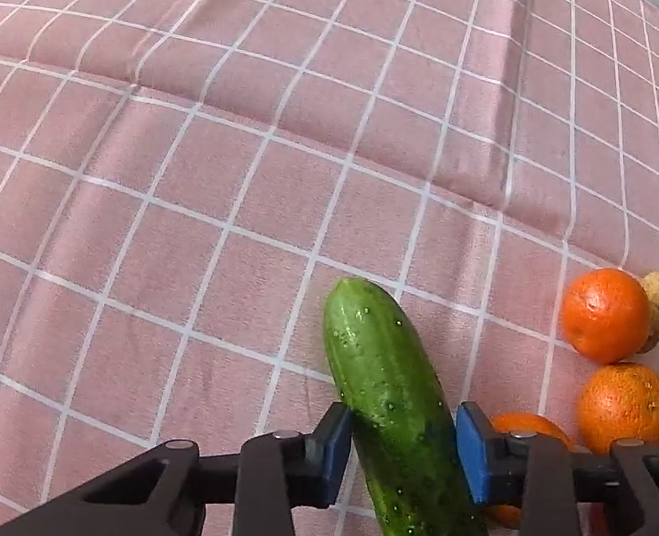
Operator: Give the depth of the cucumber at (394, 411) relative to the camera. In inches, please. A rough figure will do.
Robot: 6in
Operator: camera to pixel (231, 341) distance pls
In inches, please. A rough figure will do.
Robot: 7in
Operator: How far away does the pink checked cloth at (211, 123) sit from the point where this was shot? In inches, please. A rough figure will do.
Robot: 8in
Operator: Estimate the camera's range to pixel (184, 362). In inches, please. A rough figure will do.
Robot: 7in
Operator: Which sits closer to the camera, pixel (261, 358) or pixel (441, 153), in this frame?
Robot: pixel (261, 358)
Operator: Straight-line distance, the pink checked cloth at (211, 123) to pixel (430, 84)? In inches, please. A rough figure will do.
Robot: 5in
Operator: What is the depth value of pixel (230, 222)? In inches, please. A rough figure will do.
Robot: 8in
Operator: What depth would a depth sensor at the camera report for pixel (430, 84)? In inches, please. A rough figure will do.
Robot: 10in
